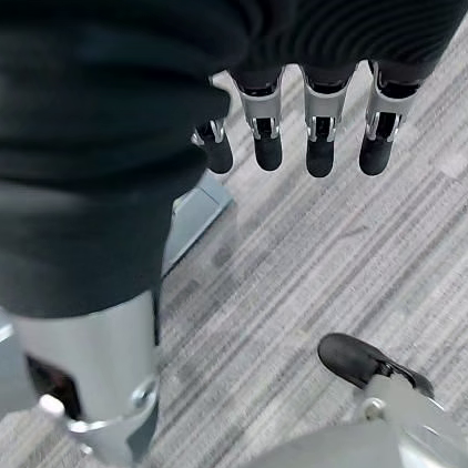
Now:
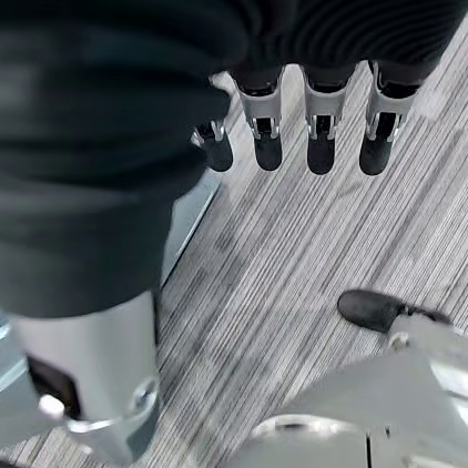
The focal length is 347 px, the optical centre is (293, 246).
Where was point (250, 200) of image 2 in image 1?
[255, 222]
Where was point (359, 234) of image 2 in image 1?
[356, 277]
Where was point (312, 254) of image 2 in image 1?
[303, 288]
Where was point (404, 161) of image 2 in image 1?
[415, 213]
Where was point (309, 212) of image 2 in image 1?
[310, 245]
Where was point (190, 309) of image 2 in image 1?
[170, 319]
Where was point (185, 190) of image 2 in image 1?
on the gripper
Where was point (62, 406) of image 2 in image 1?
on the gripper
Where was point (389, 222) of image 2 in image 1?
[388, 271]
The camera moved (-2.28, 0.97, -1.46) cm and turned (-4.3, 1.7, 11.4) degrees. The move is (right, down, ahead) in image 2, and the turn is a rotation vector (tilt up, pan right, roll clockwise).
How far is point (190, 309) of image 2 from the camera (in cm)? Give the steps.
Same point in image 1: (170, 319)
Lens distortion: small
Corrected for the turn = (170, 319) rotated by (4.3, -1.7, -11.4) degrees = (175, 317)
Parallax in x = 175 - 190 = -15 px
Pixels from centre = 175 - 293 = -118 px
Depth = (focal length · move right - pixels from centre · move ahead) / parallax = (347 · (-2.28) - (-118) · (-1.46)) / (-15) = (-791.16 - 172.28) / (-15) = -963.44 / (-15) = 64.2 cm
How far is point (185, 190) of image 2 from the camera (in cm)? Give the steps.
Same point in image 1: it moves with the camera, so can't triangulate
Estimated depth ≈ 7.0 cm
